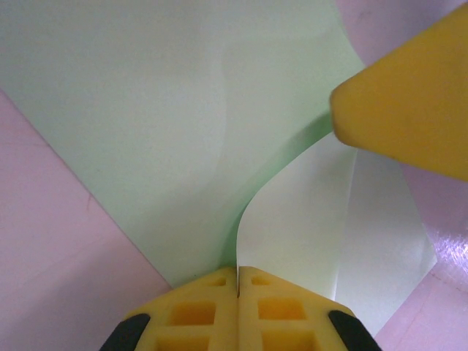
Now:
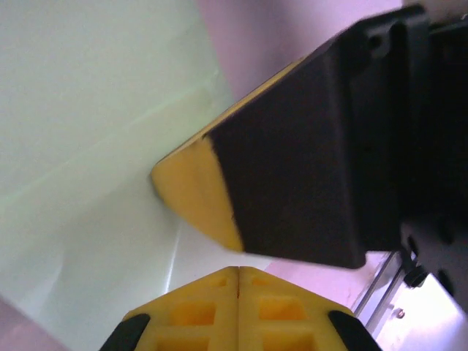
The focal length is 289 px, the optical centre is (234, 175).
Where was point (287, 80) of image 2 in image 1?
moved
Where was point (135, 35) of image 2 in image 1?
[295, 66]
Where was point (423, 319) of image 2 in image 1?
out of view
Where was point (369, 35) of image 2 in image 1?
moved
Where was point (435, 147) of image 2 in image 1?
out of view
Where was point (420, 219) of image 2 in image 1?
out of view
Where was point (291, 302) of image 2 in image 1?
on the gripper
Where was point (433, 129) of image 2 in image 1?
out of view
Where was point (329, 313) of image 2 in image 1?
on the gripper
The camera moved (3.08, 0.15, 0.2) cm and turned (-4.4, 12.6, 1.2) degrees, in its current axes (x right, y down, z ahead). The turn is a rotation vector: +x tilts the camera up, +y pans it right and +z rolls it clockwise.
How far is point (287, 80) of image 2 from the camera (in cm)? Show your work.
Match in image 1: it moved, so can't triangulate
Depth ≈ 6.4 cm
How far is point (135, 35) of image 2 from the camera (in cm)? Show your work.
Match in image 1: (295, 66)
Lens distortion: small
Without the rotation = (295, 66) rotated by (4.4, -12.6, -1.2) degrees = (229, 42)
Parallax in x = 229 - 135 = 94 px
Pixels from centre = 229 - 234 = -5 px
Depth = (focal length * move right - pixels from centre * move ahead) / parallax = (289 * 3.08 - (-5) * 0.2) / 94 = (890.12 - (-1)) / 94 = 891.12 / 94 = 9.5 cm
